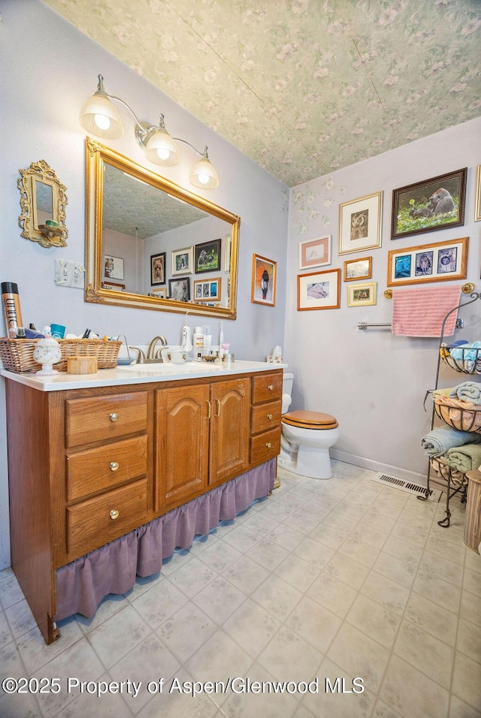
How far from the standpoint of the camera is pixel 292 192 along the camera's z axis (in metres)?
2.66

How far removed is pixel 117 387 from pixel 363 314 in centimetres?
198

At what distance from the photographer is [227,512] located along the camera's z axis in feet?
5.10

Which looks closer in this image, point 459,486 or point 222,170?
point 459,486

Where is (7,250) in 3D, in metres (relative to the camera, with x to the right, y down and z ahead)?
(-0.96, -0.45, 1.17)

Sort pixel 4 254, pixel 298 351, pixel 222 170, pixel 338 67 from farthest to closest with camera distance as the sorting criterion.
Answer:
pixel 298 351
pixel 222 170
pixel 338 67
pixel 4 254

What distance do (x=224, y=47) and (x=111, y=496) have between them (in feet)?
6.90

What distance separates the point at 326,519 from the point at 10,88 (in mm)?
2516

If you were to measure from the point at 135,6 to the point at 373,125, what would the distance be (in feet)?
4.86

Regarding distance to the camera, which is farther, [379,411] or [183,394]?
[379,411]

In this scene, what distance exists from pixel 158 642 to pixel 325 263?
8.37 ft

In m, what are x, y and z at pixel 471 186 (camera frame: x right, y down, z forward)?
(1.49, -1.11, 1.83)

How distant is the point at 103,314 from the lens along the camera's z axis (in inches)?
58.2

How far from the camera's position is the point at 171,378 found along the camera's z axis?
117 centimetres

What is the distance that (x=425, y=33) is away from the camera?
1304 millimetres

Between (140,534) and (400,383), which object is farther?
(400,383)

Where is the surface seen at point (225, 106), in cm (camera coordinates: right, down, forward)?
(-9, -155, 173)

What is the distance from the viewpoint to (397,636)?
3.21 ft

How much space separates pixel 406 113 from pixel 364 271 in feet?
3.18

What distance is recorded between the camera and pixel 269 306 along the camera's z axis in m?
2.58

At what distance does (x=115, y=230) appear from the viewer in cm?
150

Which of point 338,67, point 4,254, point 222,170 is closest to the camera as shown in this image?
point 4,254

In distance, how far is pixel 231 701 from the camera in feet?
2.61
